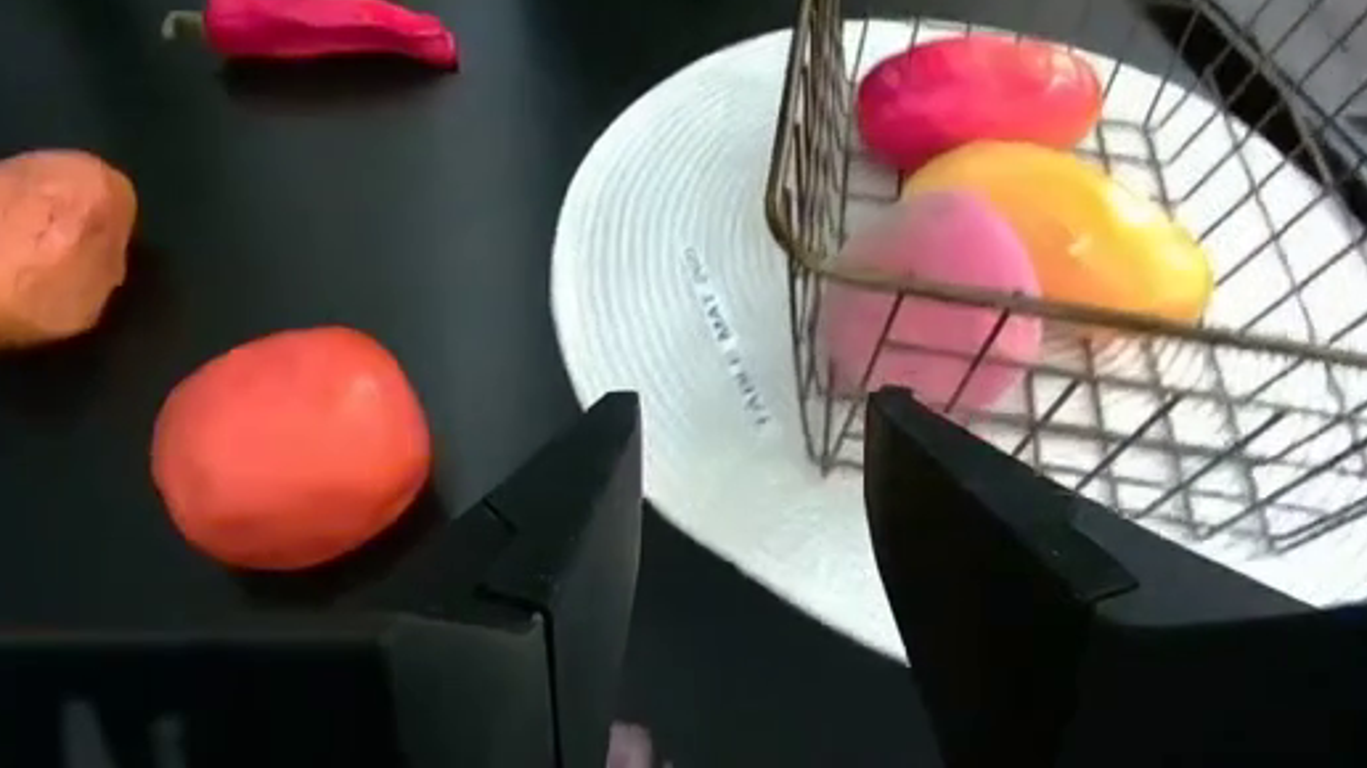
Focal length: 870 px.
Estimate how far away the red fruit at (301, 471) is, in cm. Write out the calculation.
True span: about 6.7 cm
Edges: (239, 347), (342, 553)
Apparent span = sqrt((342 - 239)^2 + (553 - 347)^2) = 230 px
Distance from the camera = focal length * true span / apparent span = 870 * 6.7 / 230 = 25.3 cm
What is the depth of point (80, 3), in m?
0.479
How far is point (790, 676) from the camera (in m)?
0.257
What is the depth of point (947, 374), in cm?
27.7
